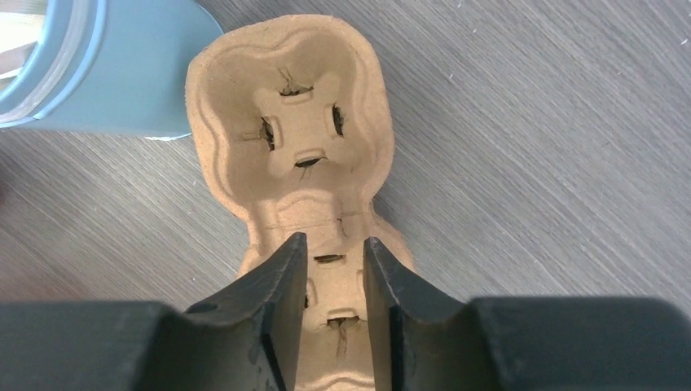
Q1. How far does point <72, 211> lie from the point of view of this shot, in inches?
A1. About 11 in

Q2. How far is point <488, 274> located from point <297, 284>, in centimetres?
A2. About 20 cm

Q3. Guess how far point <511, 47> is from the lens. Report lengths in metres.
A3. About 0.25 m

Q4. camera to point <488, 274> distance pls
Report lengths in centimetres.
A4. About 27 cm

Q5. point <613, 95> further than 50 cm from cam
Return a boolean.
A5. False

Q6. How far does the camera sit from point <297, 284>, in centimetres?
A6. About 13 cm

